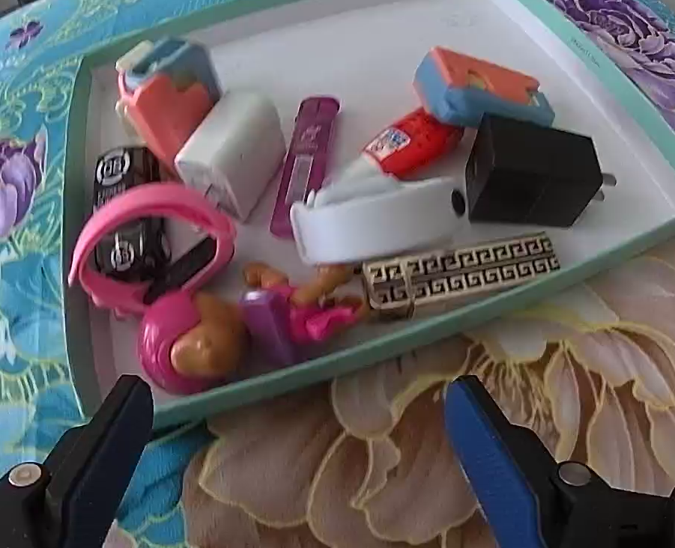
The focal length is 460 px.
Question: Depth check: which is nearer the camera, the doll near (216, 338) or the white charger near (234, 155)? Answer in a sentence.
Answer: I'd say the doll.

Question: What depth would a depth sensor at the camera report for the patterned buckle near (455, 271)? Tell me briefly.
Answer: 16.9 centimetres, roughly.

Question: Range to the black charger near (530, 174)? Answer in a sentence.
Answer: It's 16.1 centimetres away.

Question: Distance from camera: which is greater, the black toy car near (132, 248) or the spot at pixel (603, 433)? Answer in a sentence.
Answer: I think the black toy car near (132, 248).

